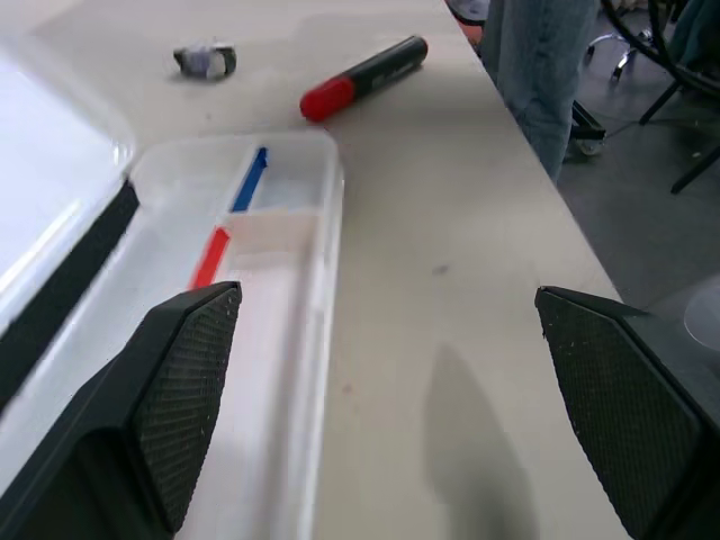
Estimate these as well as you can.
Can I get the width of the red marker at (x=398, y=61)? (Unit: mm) 17 mm
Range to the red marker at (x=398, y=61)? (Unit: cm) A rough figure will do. 28 cm
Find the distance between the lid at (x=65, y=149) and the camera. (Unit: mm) 161 mm
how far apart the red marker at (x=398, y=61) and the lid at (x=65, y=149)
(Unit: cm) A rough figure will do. 20 cm
